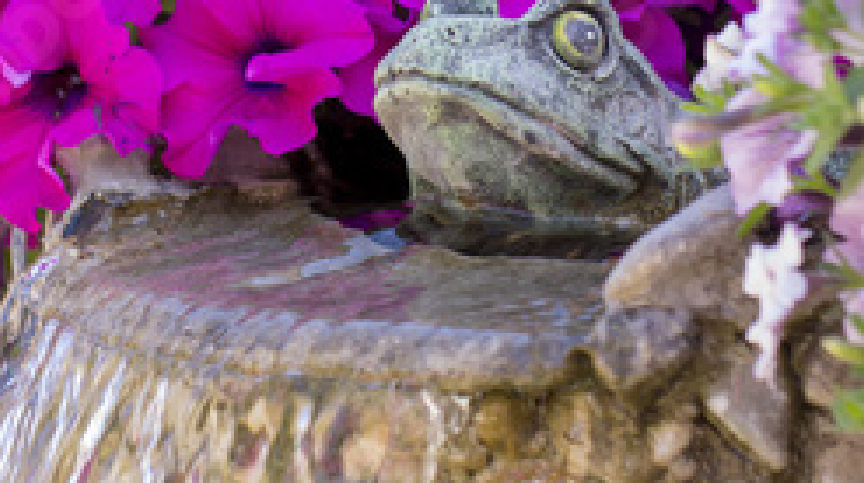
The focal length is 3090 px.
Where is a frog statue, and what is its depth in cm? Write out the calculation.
Pixel: (529, 124)
Edge pixels: (393, 50), (680, 204)
Size in pixels = √((680 - 393)² + (204 - 50)²) = 326 px
Physical size ≈ 9.2 cm
Distance = focal length · physical size / size in pixels = 3090 · 9.2 / 326 = 87.2 cm
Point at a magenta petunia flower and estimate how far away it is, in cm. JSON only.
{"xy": [36, 96], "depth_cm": 95.7}
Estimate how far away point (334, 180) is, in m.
0.998
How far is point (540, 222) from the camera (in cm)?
88.9
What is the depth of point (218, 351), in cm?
81.6
